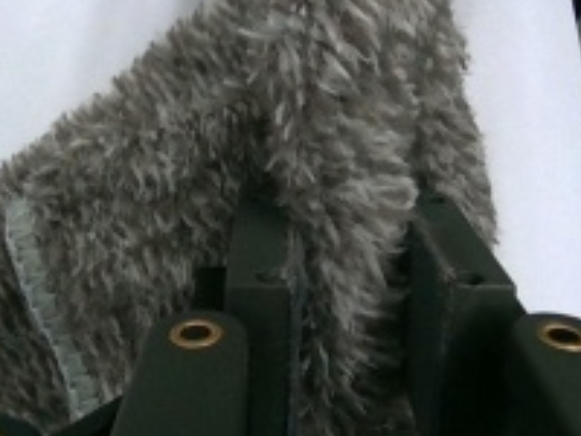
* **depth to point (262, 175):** 96 mm.
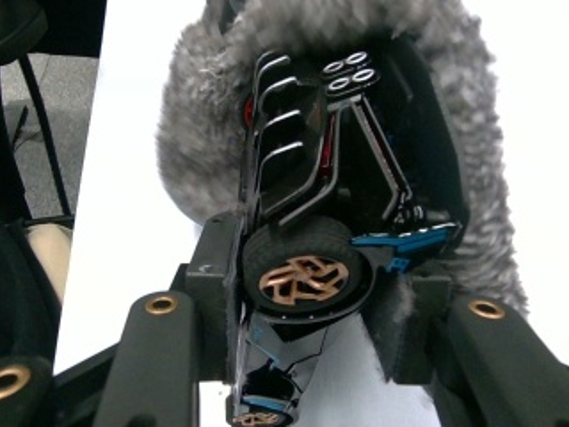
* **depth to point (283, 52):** 82 mm.
